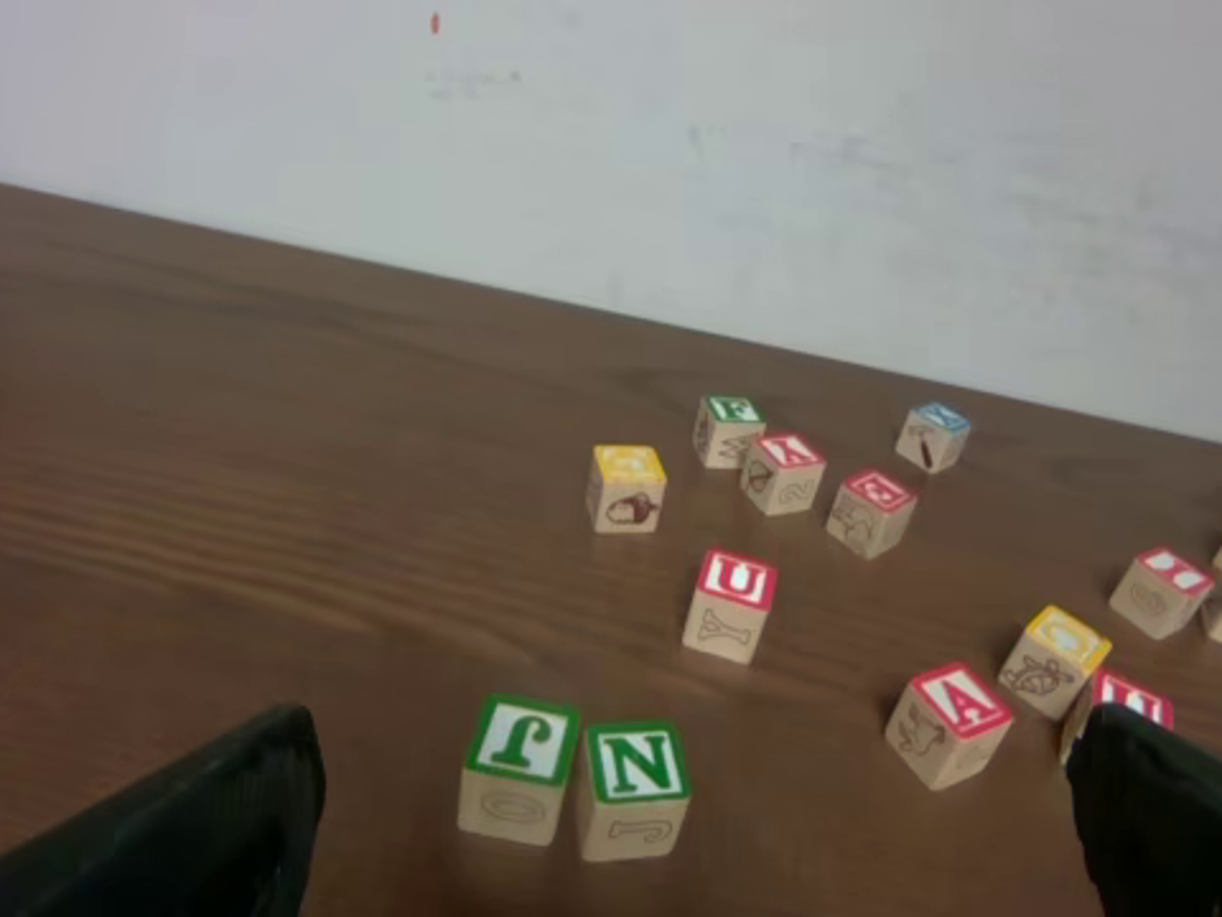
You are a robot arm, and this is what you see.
Input: Work out how far the cube at (637, 780) is from the camera's viewpoint. Round it. Tell me briefly.
Output: The camera is 25 centimeters from the cube at (637, 780).
Input: Tell me how wide the block at (518, 765) is. Round it. Tell me briefly.
Output: 3 centimeters wide.
Input: Grasp planning: width of the cube at (637, 780)? Round it. Tell me briefly.
Output: About 3 centimeters, judging by the image.
Input: In this picture, how far from the camera is the block at (518, 765)? Round it. Tell me briefly.
Output: That's 24 centimeters.
Input: Please compute the straight-line distance between the cube at (637, 780) and the block at (518, 765). Round it. Tell me briefly.
Output: Close to 4 centimeters.
